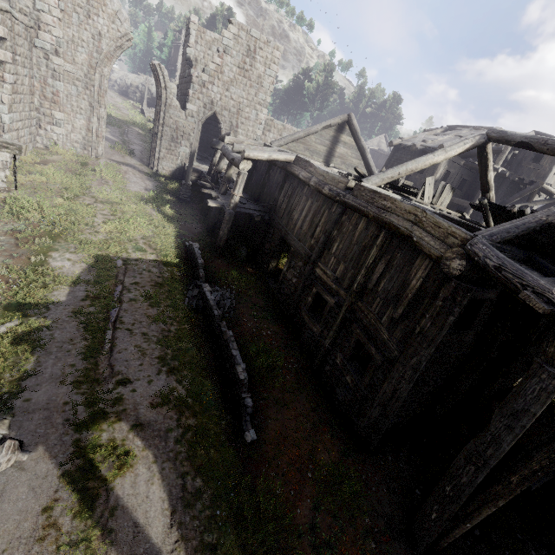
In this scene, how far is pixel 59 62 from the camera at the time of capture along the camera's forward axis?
16.0m

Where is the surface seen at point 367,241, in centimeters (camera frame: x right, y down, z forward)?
(268, -107, 827)

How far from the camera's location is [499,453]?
4.88 meters

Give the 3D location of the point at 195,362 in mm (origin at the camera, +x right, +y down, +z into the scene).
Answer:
(-2328, 2402, 7883)

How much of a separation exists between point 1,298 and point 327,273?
31.1ft

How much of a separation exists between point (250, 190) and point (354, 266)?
1076 cm

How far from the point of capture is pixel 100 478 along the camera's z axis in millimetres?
5004

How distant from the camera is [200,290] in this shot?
10352 millimetres

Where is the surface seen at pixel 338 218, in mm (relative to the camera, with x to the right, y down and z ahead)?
(2100, -2010, 9531)

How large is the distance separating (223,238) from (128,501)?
35.0 feet

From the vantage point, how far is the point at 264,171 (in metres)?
15.7

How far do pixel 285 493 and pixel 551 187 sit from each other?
2638 cm

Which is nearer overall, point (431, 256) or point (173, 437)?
point (173, 437)

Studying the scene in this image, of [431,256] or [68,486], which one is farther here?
[431,256]

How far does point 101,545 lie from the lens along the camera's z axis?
4.29 meters

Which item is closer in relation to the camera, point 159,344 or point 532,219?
point 532,219

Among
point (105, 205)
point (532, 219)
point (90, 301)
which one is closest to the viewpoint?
point (532, 219)

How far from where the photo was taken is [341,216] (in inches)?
373

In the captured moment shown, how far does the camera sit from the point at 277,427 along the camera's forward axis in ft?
23.7

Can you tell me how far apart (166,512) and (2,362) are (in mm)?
4913

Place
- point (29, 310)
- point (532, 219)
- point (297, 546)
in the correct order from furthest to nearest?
point (29, 310), point (532, 219), point (297, 546)

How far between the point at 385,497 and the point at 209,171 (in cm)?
1843

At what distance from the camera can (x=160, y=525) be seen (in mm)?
4711
